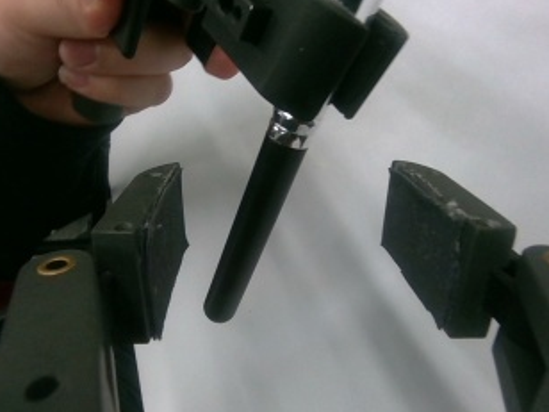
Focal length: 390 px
Q1. The point at (x=360, y=293) and the point at (x=442, y=250): which one is nearer to the camera?
A1. The point at (x=442, y=250)

Q2. Would you say the point at (x=348, y=291) lies more than 8 cm from where the camera is? Answer yes or no.
A2. Yes

Q3. Compute the depth of the point at (x=516, y=38) in camera coordinates. Round it.
A3. 21 cm

Q4. How far do you reckon the point at (x=385, y=184) is from the point at (x=360, y=293)? Round it.
A4. 6 cm

Q5. Which of these is closer to the viewer: the point at (x=118, y=29) or the point at (x=385, y=184)?
A5. The point at (x=118, y=29)

Q6. does the point at (x=425, y=329) exceed 20 cm in distance from the camera
Answer yes or no.
A6. No

